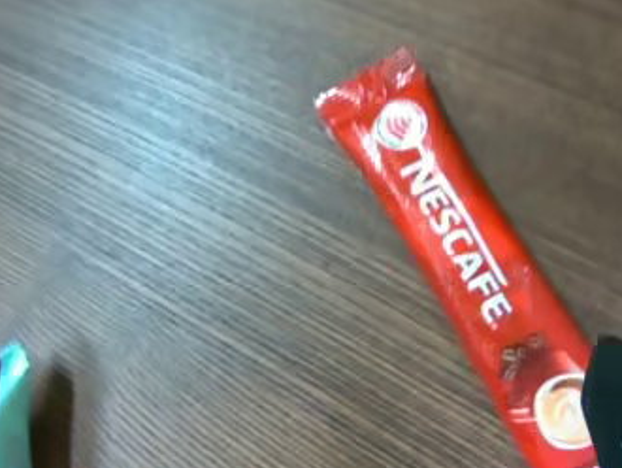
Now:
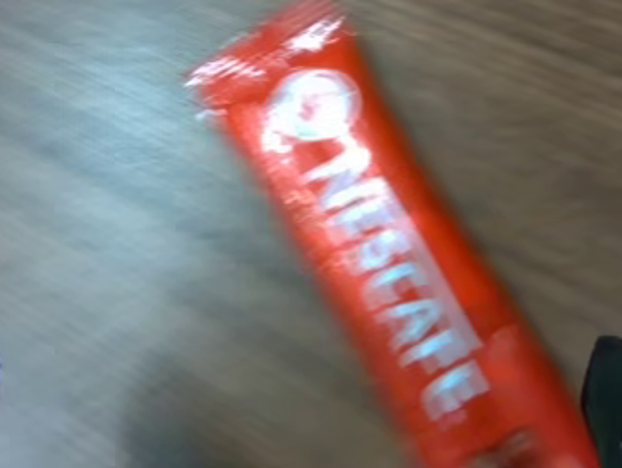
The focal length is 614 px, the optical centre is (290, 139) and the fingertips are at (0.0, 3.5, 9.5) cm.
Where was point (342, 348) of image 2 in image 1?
[417, 286]
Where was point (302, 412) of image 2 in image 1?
[393, 329]
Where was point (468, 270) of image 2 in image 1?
[501, 235]
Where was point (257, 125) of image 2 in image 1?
[362, 139]
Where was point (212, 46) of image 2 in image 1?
[324, 80]
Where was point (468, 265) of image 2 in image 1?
[501, 232]
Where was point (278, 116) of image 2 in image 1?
[376, 132]
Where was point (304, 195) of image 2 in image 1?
[394, 186]
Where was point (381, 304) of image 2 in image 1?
[445, 256]
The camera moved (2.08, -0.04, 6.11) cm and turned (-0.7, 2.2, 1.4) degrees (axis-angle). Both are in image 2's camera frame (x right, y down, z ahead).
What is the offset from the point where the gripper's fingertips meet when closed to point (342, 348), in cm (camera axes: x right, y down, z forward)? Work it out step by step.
In image 1: (417, 286)
Lens distortion: small
Corrected for the turn = (417, 286) rotated by (0.7, -2.2, -1.4) degrees = (396, 274)
Disparity in y = 274 - 348 = -74 px
Pixels from centre = 274 - 139 = 135 px
Depth = (focal length · move down - pixels from centre · move ahead) / disparity = (614 · (-0.04) - 135 · 6.11) / (-74) = (-24.56 - 824.85) / (-74) = -849.41 / (-74) = 11.5 cm
Right of the camera = (x - centre x) · depth / focal length = (342 - 290) · 11.5 / 614 = 1.0 cm
Down from the camera = (y - centre y) · depth / focal length = (348 - 139) · 11.5 / 614 = 3.9 cm
Offset = (right, down, depth) - fingertips = (1.0, 3.9, 11.5) - (0.0, 3.5, 9.5) = (1.0, 0.4, 2.0) cm
Would closing now pinch that exact spot? no
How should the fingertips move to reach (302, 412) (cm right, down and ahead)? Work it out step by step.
In image 1: (393, 329)
Lens distortion: small
Corrected for the turn = (393, 329) rotated by (0.7, -2.2, -1.4) degrees = (373, 317)
Disparity in y = 317 - 412 = -95 px
Pixels from centre = 317 - 139 = 178 px
Depth = (focal length · move down - pixels from centre · move ahead) / disparity = (614 · (-0.04) - 178 · 6.11) / (-95) = (-24.56 - 1087.58) / (-95) = -1112.14 / (-95) = 11.7 cm
Right of the camera = (x - centre x) · depth / focal length = (302 - 290) · 11.7 / 614 = 0.2 cm
Down from the camera = (y - centre y) · depth / focal length = (412 - 139) · 11.7 / 614 = 5.2 cm
Offset = (right, down, depth) - fingertips = (0.2, 5.2, 11.7) - (0.0, 3.5, 9.5) = (0.2, 1.7, 2.2) cm
Would closing now pinch that exact spot? no
